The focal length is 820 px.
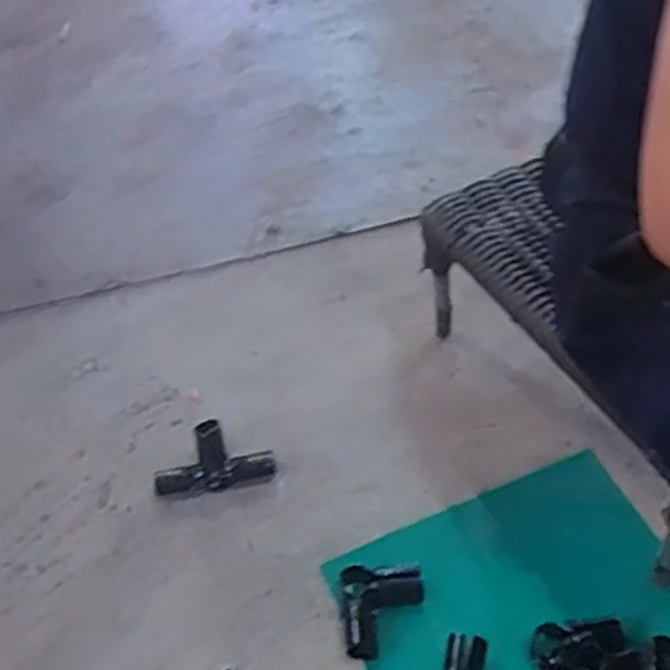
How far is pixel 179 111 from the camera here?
52.34 inches

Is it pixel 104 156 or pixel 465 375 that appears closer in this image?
pixel 465 375

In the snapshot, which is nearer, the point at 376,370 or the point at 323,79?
the point at 376,370

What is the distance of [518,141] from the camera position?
1.281m

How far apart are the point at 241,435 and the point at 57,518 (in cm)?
21.6

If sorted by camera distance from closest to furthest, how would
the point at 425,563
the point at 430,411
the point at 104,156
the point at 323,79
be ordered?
the point at 425,563
the point at 430,411
the point at 104,156
the point at 323,79

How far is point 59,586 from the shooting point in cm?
84.4

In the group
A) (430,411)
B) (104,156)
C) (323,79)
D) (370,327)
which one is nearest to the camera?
(430,411)

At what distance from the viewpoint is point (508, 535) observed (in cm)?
84.9

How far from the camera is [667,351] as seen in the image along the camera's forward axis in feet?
2.011

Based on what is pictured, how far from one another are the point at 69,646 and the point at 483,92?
3.321 ft

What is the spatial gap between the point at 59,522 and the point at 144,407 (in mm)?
160

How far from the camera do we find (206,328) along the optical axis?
3.398 feet

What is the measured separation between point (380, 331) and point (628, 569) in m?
0.395

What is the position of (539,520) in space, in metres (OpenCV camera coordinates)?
(0.211, 0.191, 0.856)

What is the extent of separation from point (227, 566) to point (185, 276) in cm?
41.9

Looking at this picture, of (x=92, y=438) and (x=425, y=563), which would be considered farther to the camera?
(x=92, y=438)

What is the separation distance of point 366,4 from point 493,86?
367 mm

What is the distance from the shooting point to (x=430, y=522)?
85.6 cm

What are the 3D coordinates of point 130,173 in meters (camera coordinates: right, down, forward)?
(-0.312, -0.245, 1.249)

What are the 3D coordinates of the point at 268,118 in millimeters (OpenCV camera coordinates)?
(-107, -347, 1321)

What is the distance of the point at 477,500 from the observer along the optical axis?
0.871 m

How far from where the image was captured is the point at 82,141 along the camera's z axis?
4.170ft
